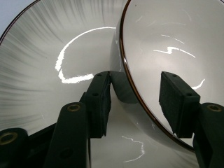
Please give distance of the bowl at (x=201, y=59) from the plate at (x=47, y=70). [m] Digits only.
0.130

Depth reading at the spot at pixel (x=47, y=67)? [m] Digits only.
0.126

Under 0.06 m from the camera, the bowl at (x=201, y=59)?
No.

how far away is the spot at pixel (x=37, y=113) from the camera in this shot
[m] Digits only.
0.114

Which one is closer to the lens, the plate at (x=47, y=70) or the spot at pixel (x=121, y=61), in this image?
spot at pixel (x=121, y=61)

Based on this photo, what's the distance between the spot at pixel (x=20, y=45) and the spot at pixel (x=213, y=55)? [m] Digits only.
0.151

